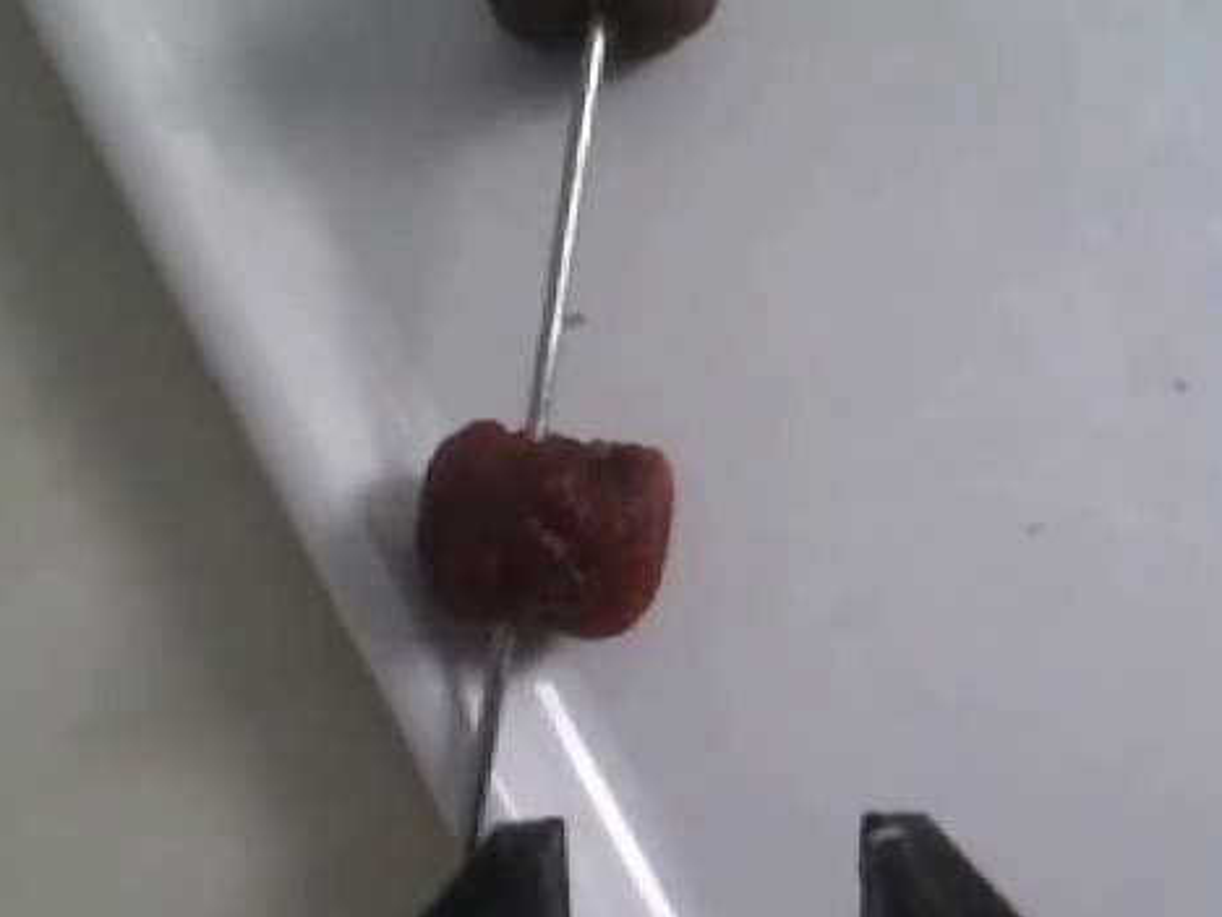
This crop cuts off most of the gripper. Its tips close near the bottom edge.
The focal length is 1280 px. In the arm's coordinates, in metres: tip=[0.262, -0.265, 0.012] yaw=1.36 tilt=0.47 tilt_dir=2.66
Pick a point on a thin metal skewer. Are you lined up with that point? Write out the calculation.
Thin metal skewer: pixel (575, 176)
Where the gripper would land: (680, 868)
Error right in the picture ≈ -0.013 m
Error up in the picture ≈ 0.083 m
Picture right, in the arm's axes = (cos(yaw), sin(yaw)) = (cos(1.36), sin(1.36)) = (0.209, 0.978)
Picture up, in the arm's axes = (-sin(yaw), cos(yaw)) = (-0.978, 0.209)
Move = error right × picture right + error up × picture up = -0.013 × (0.209, 0.978) + 0.083 × (-0.978, 0.209) = (-0.084, 0.005) m
Goal = tip + move = (0.262, -0.265) + (-0.084, 0.005) = (0.178, -0.260) m
Distance to move = √((-0.084)² + 0.005²) = 0.084 m
Lined up (within 0.02 m)? 0.084 ≥ 0.02, so no
